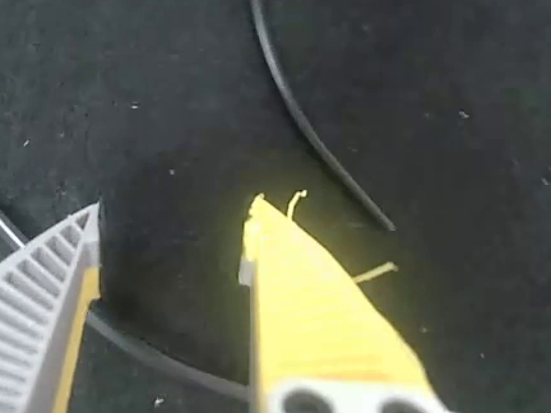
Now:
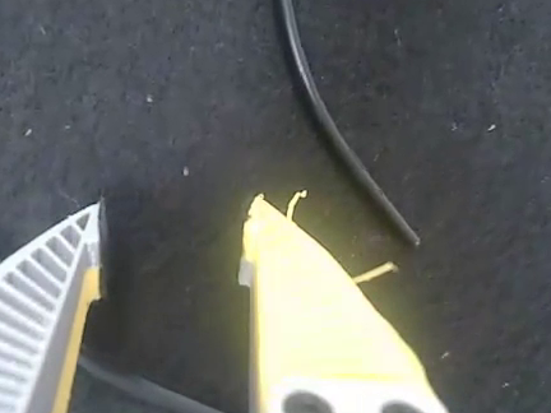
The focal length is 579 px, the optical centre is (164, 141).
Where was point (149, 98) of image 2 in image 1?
[135, 105]
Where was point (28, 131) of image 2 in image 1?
[26, 142]
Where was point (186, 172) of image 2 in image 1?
[173, 172]
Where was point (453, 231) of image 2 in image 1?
[428, 215]
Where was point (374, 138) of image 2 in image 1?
[348, 132]
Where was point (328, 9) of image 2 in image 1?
[300, 12]
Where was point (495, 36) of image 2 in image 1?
[465, 27]
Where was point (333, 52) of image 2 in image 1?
[306, 53]
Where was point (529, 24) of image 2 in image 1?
[499, 13]
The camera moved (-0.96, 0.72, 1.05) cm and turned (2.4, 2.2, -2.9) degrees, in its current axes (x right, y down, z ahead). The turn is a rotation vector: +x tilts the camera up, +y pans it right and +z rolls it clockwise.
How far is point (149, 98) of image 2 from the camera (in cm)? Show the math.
Match in image 1: (135, 105)
Lens distortion: small
With the camera's turn undone = (135, 105) rotated by (-2.4, -2.2, 2.9) degrees = (114, 127)
Disparity in x = 114 - 149 = -35 px
Pixels from centre = 114 - 164 = -50 px
Depth = (focal length × move right - pixels from centre × move ahead) / disparity = (579 × (-0.96) - (-50) × 1.05) / (-35) = (-555.84 - (-52.5)) / (-35) = -503.34 / (-35) = 14.4 cm
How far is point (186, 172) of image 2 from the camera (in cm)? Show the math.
Match in image 1: (173, 172)
Lens distortion: small
With the camera's turn undone = (173, 172) rotated by (-2.4, -2.2, 2.9) degrees = (149, 196)
Disparity in x = 149 - 186 = -37 px
Pixels from centre = 149 - 164 = -15 px
Depth = (focal length × move right - pixels from centre × move ahead) / disparity = (579 × (-0.96) - (-15) × 1.05) / (-37) = (-555.84 - (-15.75)) / (-37) = -540.09 / (-37) = 14.6 cm
